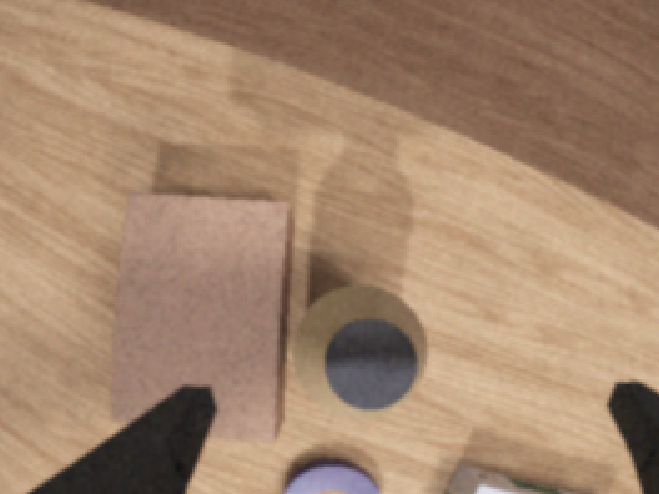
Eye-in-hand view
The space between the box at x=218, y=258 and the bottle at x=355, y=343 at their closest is 11 millimeters.
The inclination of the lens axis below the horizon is 82 deg.
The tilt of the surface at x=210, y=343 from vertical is 90 deg.
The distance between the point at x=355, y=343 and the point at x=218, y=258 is 121 millimeters.
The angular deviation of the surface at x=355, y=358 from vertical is 90 deg.
